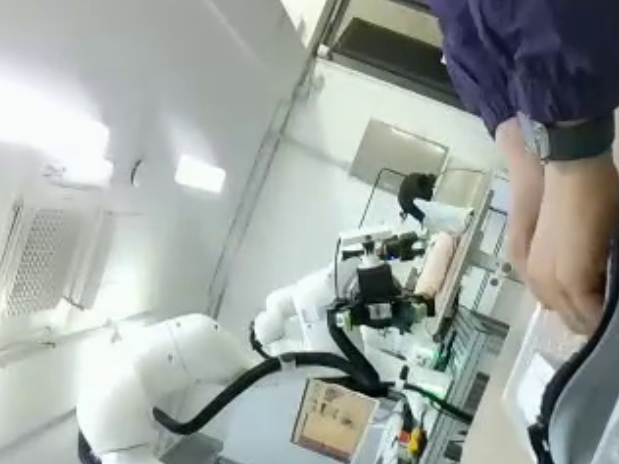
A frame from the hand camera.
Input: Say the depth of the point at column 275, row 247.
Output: 5.95 m
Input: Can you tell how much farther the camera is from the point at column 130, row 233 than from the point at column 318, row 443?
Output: 0.81 m
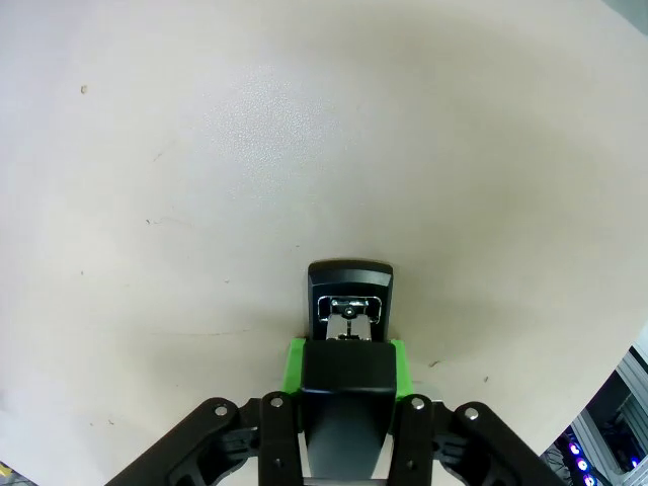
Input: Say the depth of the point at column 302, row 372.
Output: 0.11 m
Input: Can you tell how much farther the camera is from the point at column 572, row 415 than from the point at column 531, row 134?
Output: 0.06 m
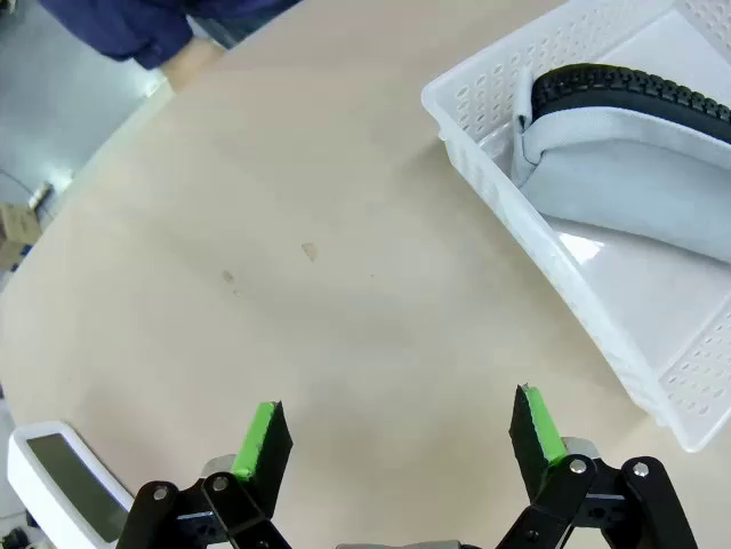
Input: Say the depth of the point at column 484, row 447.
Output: 0.22 m
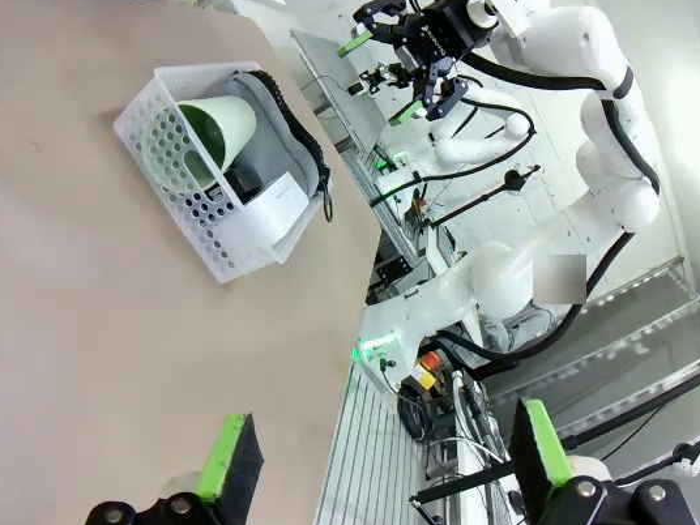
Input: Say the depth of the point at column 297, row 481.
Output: 0.42 m
